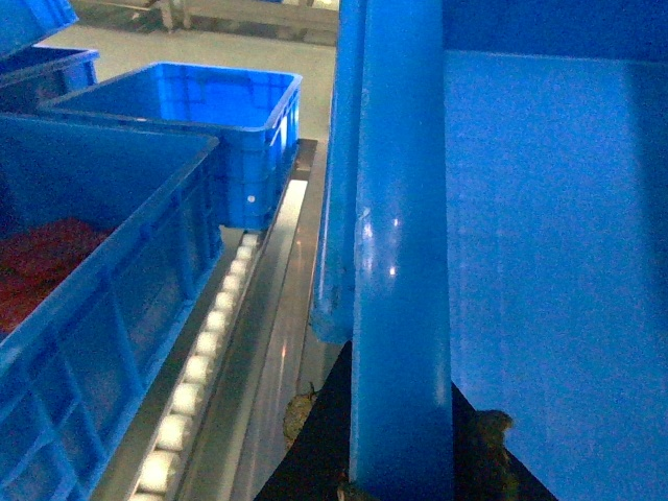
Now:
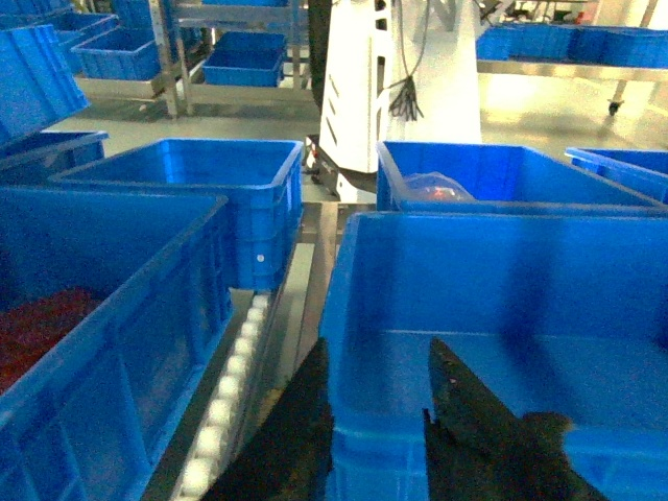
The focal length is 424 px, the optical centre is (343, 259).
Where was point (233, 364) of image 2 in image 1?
[221, 300]
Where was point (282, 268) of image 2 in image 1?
[272, 208]
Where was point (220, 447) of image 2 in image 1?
[207, 374]
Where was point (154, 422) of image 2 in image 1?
[147, 350]
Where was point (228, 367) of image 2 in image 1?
[215, 303]
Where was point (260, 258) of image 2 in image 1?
[251, 199]
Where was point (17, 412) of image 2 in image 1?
[24, 348]
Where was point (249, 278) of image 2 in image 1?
[240, 217]
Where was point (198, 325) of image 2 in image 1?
[188, 263]
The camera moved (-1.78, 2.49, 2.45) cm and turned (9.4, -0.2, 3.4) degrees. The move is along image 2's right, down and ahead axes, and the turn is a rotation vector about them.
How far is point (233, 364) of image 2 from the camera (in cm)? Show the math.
In image 1: (221, 300)
Lens distortion: small
With the camera's turn undone = (221, 300) rotated by (-9.4, 0.2, -3.4) degrees = (224, 379)
Disparity in y = 379 - 364 = 15 px
Pixels from centre = 379 - 259 = 120 px
Depth = (focal length * move down - pixels from centre * move ahead) / disparity = (424 * 2.49 - 120 * 2.45) / 15 = (1055.76 - 294) / 15 = 761.76 / 15 = 50.8 cm
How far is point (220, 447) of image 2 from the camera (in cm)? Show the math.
In image 1: (207, 374)
Lens distortion: small
With the camera's turn undone = (207, 374) rotated by (-9.4, 0.2, -3.4) degrees = (210, 461)
Disparity in y = 461 - 447 = 14 px
Pixels from centre = 461 - 259 = 202 px
Depth = (focal length * move down - pixels from centre * move ahead) / disparity = (424 * 2.49 - 202 * 2.45) / 14 = (1055.76 - 494.9) / 14 = 560.86 / 14 = 40.1 cm
